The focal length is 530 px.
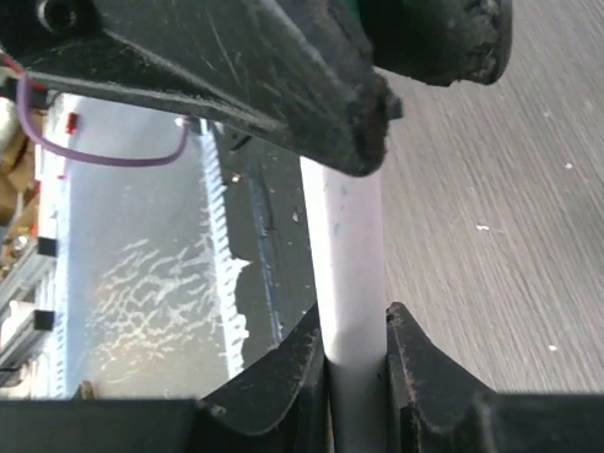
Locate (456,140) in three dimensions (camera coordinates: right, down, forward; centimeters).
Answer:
(9.7, -5.4, 32.4)

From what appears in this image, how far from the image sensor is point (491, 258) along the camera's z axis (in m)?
0.287

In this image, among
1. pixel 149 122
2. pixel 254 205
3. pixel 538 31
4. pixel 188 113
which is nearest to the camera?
pixel 188 113

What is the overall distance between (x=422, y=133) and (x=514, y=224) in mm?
96

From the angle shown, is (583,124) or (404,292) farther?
(404,292)

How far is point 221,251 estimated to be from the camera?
491 mm

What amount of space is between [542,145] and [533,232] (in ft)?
0.161

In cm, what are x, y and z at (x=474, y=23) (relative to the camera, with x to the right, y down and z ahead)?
(2.0, -2.3, 6.0)

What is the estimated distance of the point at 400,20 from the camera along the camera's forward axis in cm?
6.8

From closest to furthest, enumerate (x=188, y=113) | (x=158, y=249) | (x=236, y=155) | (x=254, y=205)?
1. (x=188, y=113)
2. (x=254, y=205)
3. (x=236, y=155)
4. (x=158, y=249)

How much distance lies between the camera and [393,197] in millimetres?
354

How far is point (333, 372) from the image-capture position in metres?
0.103

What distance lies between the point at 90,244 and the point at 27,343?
186 millimetres

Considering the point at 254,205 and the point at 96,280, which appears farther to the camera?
the point at 96,280

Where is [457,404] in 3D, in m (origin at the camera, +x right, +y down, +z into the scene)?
(0.023, 0.026, 0.075)

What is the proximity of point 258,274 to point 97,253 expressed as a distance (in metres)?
0.348

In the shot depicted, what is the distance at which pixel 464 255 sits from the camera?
30.1 cm

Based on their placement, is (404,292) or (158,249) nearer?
(404,292)

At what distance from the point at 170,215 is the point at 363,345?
1.656ft

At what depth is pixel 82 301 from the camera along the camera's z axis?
71.4cm

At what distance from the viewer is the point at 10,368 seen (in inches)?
33.25

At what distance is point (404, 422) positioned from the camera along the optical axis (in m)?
0.063

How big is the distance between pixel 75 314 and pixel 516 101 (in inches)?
24.57
